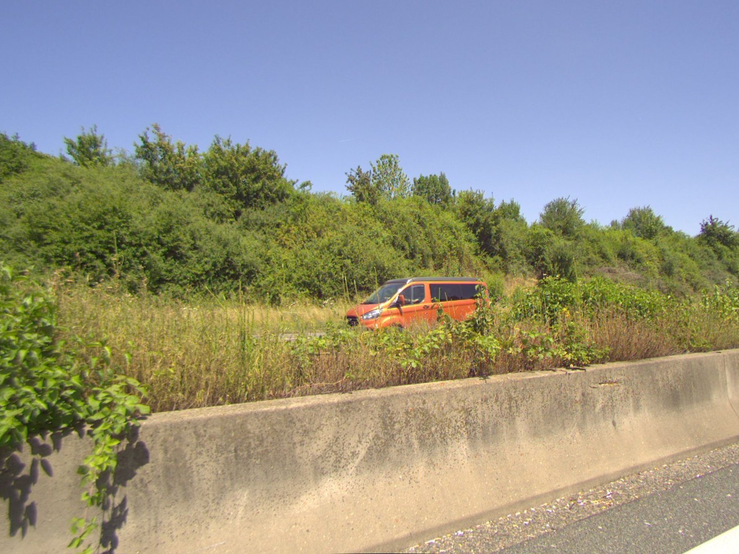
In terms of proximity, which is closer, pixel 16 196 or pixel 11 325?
pixel 11 325

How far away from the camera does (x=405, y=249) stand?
2999 centimetres

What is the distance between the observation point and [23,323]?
256 centimetres

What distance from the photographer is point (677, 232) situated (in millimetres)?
54982

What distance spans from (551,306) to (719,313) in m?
3.07

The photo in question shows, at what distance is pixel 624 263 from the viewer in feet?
141

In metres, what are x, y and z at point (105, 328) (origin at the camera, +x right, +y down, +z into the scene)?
(-1.41, 0.27, 2.50)

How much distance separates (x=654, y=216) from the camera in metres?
50.3

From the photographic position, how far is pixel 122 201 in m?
22.1

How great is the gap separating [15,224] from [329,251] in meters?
14.5

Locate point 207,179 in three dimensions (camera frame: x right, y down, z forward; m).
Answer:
(-9.73, -5.63, 27.91)

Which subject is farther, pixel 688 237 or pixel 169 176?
pixel 688 237

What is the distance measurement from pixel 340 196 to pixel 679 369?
2779cm

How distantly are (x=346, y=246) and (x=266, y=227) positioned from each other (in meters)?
4.91

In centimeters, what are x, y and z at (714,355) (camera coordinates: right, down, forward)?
(364, 79, 462)

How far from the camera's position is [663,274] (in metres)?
43.0

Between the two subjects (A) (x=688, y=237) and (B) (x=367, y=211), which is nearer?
(B) (x=367, y=211)

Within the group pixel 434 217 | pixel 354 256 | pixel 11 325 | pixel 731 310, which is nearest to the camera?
pixel 11 325

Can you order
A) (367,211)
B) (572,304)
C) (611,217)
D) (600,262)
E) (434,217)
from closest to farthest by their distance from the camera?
(572,304) → (367,211) → (434,217) → (600,262) → (611,217)

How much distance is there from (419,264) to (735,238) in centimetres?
5512

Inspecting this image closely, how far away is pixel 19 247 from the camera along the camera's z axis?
21331 mm

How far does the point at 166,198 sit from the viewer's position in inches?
961

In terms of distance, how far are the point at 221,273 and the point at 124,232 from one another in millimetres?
4615
